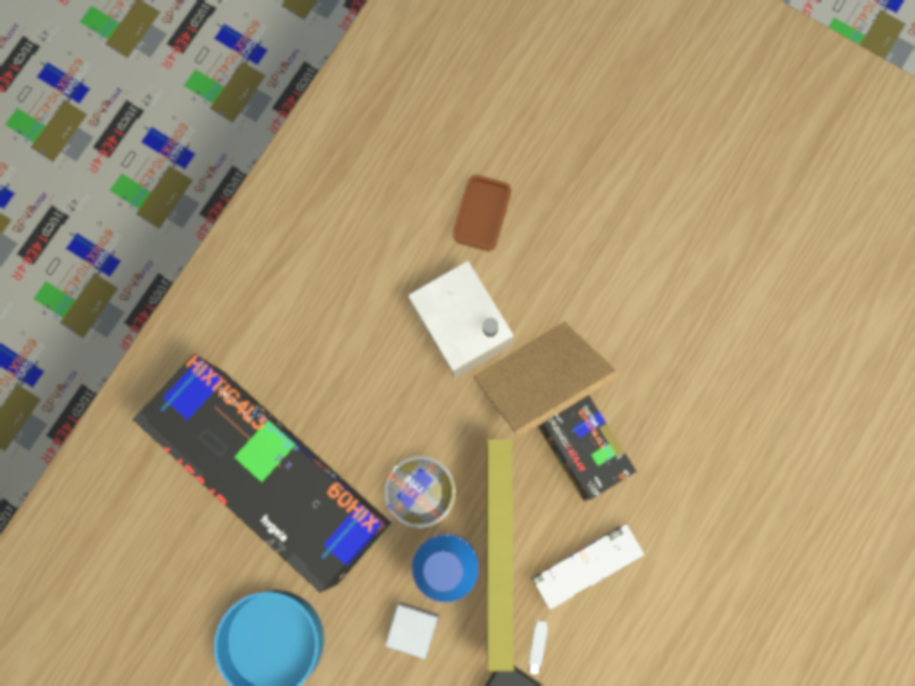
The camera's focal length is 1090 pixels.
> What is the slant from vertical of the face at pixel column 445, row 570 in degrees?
90
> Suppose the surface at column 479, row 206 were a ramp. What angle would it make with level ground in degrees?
0
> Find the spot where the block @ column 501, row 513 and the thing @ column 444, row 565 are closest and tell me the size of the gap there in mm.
8
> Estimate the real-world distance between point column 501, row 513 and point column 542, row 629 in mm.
151
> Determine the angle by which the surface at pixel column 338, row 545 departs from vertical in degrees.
90
